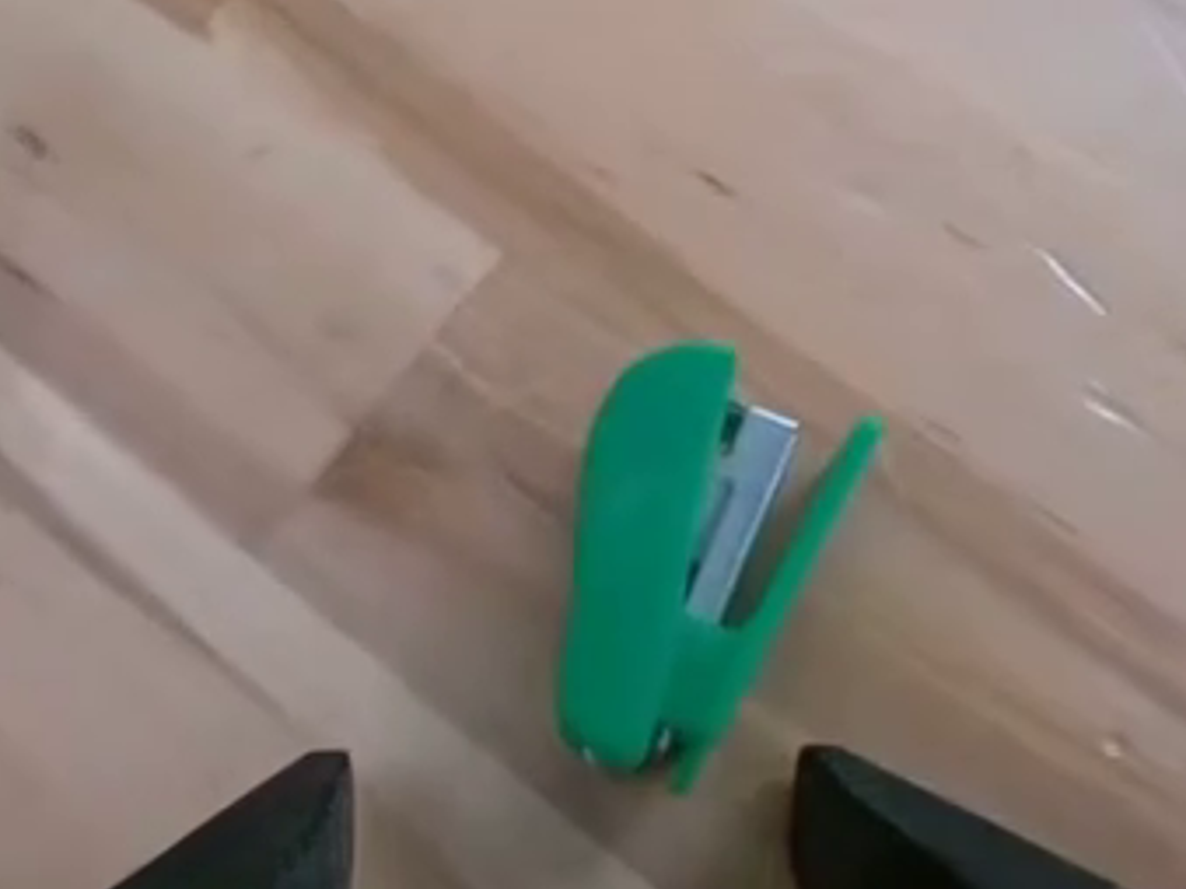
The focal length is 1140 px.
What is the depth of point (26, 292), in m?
0.13
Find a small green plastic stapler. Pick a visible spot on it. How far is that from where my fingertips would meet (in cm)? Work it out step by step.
Where the fingertips would meet: pixel (591, 792), depth ≈ 10.9 cm
Small green plastic stapler: pixel (690, 453), depth ≈ 9.9 cm
Forward = object depth - fingertip depth = 9.9 - 10.9 = -1.0 cm
Right of the fingertips ≈ 0.8 cm
Down from the fingertips ≈ -3.1 cm
Distance = √(forward² + right² + down²) = √((-1.0)² + 0.8² + (-3.1)²) = 3.4 cm
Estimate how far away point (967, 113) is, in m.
0.12
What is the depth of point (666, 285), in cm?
11.9
